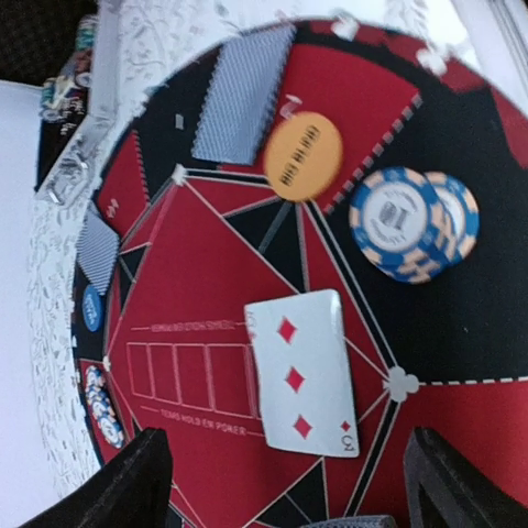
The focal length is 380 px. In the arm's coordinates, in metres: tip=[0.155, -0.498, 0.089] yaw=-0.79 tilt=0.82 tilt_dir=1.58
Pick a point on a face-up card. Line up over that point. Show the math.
Face-up card: at (296, 332)
Going straight down, the gripper lands at: (398, 386)
Offset right in the picture ~ -0.052 m
Offset up in the picture ~ 0.022 m
Picture right, in the arm's axes = (cos(yaw), sin(yaw)) = (cos(-0.79), sin(-0.79)) = (0.704, -0.710)
Picture up, in the arm's axes = (-sin(yaw), cos(yaw)) = (0.710, 0.704)
Move = offset right * picture right + offset up * picture up = -0.052 * (0.704, -0.710) + 0.022 * (0.710, 0.704) = (-0.021, 0.052) m
Goal = tip + move = (0.155, -0.498) + (-0.021, 0.052) = (0.134, -0.446) m
Length of the move = sqrt((-0.021)**2 + 0.052**2) = 0.056 m
Lined up before the move (within 0.02 m)? 0.056 >= 0.02, so no
